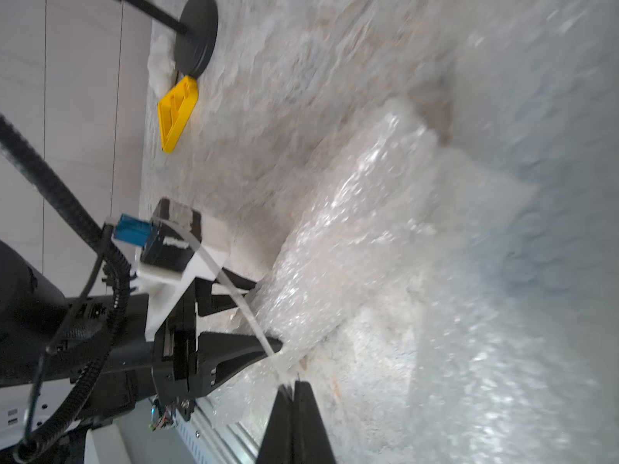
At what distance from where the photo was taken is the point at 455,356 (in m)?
0.196

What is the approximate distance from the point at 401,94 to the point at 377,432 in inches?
10.79

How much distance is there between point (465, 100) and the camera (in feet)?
0.651

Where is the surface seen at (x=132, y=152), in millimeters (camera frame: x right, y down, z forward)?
(-459, -190, 652)

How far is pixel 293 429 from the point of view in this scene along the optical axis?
7.0 centimetres

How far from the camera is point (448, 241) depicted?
202 millimetres

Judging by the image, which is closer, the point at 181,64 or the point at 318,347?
the point at 318,347

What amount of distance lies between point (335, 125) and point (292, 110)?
6.8cm

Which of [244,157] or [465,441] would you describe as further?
[244,157]

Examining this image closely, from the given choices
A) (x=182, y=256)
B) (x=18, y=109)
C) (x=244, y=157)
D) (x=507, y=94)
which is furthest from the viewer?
(x=18, y=109)

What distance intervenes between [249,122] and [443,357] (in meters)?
0.331

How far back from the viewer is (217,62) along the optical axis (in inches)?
16.12

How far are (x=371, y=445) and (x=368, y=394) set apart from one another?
42 mm

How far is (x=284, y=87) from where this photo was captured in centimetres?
31.5

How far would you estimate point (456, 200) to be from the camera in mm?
199

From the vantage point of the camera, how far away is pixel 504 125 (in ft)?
0.603

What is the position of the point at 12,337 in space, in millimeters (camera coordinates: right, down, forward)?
(-171, 57, 137)
